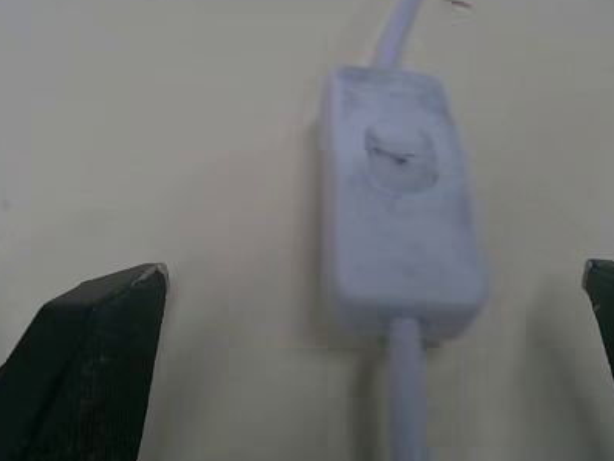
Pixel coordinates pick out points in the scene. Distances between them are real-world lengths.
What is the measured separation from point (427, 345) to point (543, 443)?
2.5 centimetres

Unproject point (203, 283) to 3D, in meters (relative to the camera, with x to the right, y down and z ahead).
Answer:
(-0.019, 0.010, 0.116)

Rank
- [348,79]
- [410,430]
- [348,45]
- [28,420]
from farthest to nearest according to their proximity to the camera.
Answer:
[348,45]
[348,79]
[410,430]
[28,420]

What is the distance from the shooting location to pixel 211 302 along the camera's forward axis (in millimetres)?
113

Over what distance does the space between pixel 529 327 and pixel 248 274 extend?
54mm

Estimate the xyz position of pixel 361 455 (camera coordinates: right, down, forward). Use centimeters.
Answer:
(0.9, 3.7, 10.1)

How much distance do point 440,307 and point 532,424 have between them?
0.029 m

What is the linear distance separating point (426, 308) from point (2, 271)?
0.075 meters

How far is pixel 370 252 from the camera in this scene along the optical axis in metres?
0.097

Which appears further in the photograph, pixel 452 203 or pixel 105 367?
pixel 452 203

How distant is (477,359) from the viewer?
111mm

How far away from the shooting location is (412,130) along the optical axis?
0.113m

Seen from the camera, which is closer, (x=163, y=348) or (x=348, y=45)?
(x=163, y=348)

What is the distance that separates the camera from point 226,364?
0.107 metres

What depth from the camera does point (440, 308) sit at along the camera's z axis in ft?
0.311

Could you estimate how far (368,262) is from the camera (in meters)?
0.096

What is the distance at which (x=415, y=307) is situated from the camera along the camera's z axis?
0.094m

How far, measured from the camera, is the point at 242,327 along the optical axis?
11.1cm

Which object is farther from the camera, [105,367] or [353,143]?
[353,143]

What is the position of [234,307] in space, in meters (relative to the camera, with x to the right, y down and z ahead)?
(-0.013, 0.014, 0.113)

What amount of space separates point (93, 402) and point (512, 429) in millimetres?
68

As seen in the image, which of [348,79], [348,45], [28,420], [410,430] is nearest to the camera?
[28,420]

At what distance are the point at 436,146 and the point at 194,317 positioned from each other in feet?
0.178
